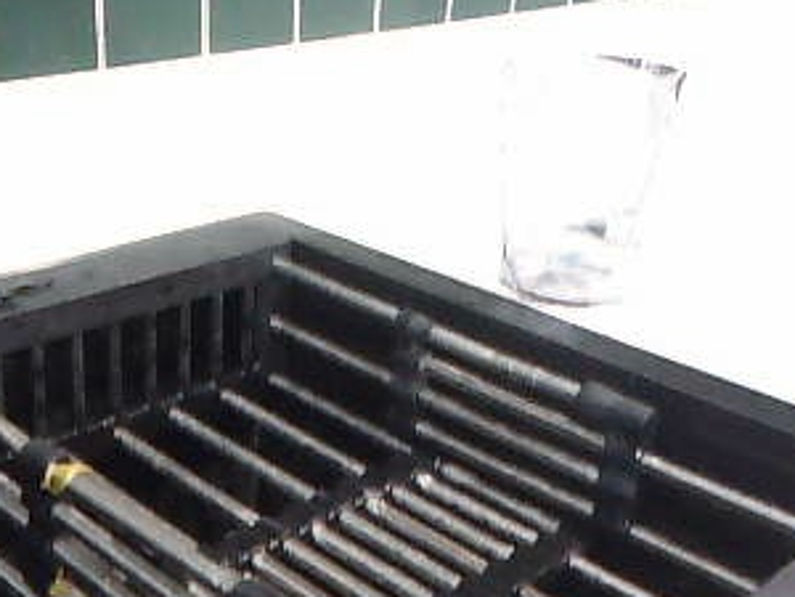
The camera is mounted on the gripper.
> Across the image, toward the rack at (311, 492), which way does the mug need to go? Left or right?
left
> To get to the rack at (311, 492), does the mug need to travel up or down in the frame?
down
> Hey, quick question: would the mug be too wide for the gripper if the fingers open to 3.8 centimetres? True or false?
True.
